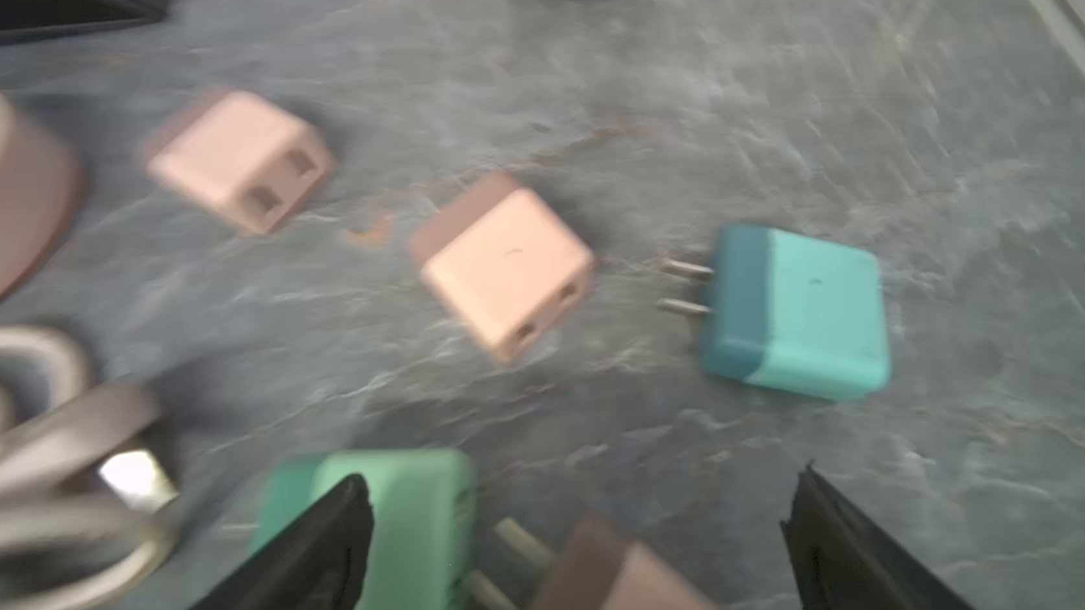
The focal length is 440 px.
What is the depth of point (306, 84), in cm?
21.5
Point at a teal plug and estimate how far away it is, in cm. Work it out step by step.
Pixel: (800, 315)
Edges: (763, 387), (801, 235)
Apparent size = sqrt((801 - 763)^2 + (387 - 235)^2) = 157 px
True size ≈ 4.5 cm
Distance from the camera = focal length * true size / apparent size = 440 * 4.5 / 157 = 12.6 cm
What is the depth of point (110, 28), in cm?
23.2
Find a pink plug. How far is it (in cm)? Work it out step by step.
Pixel: (507, 268)
Edges: (449, 311), (554, 212)
Apparent size = sqrt((554 - 449)^2 + (311 - 212)^2) = 144 px
True size ≈ 4.4 cm
Distance from the camera = focal length * true size / apparent size = 440 * 4.4 / 144 = 13.4 cm
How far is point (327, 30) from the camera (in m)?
0.234
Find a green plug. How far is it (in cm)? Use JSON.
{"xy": [411, 543], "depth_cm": 10.4}
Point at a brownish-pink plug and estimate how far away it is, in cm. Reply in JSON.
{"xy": [625, 596], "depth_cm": 9.7}
